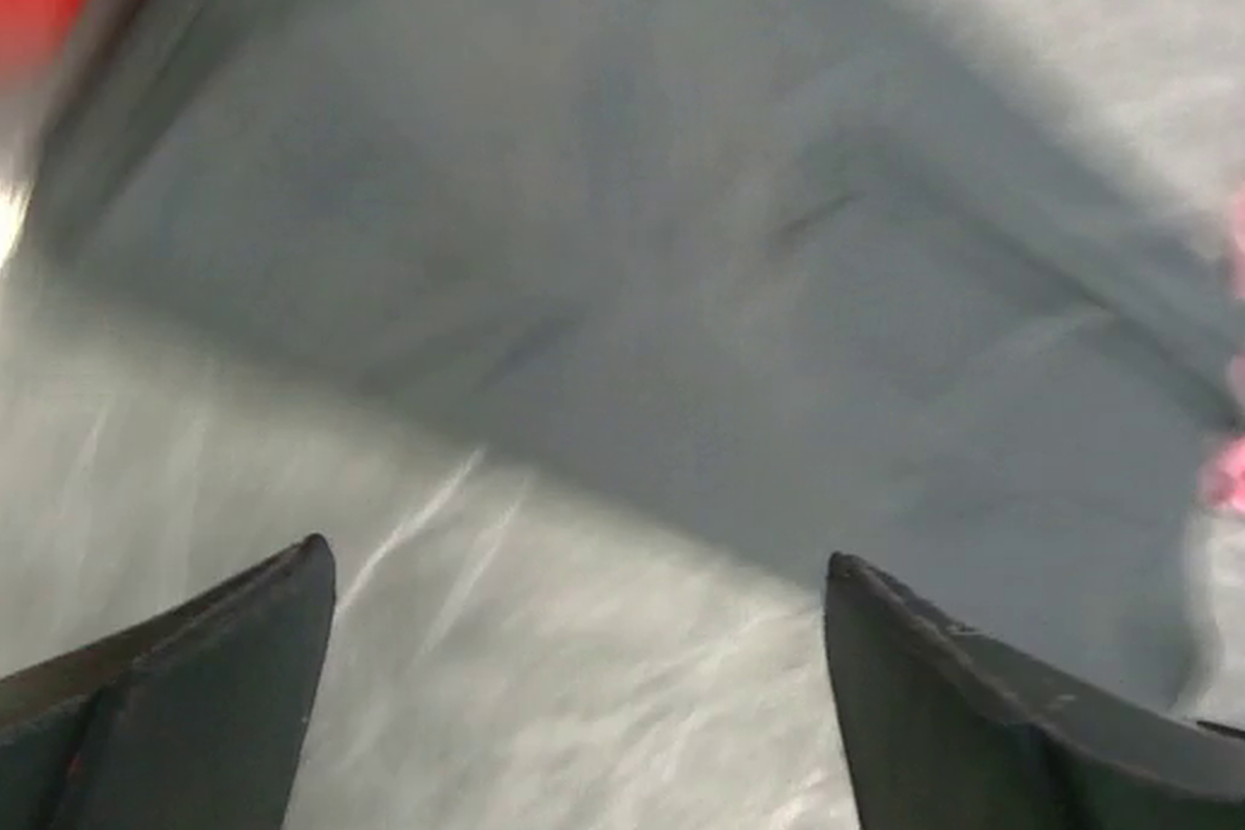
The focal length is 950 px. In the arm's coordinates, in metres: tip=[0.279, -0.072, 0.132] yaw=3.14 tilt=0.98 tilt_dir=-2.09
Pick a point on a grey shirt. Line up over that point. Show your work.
Grey shirt: pixel (643, 281)
Going straight down, the gripper lands at: (315, 492)
Offset right in the image ~ 0.106 m
Offset up in the image ~ 0.063 m
Image right, in the arm's axes = (cos(yaw), sin(yaw)) = (cos(3.14), sin(3.14)) = (-1.000, 0.002)
Image up, in the arm's axes = (-sin(yaw), cos(yaw)) = (-0.002, -1.000)
Move = offset right * image right + offset up * image up = 0.106 * (-1.000, 0.002) + 0.063 * (-0.002, -1.000) = (-0.106, -0.063) m
New position = tip + move = (0.279, -0.072) + (-0.106, -0.063) = (0.173, -0.135) m
Distance to move = sqrt((-0.106)**2 + (-0.063)**2) = 0.123 m
Lined up before the move (within 0.02 m)? 0.123 >= 0.02, so no
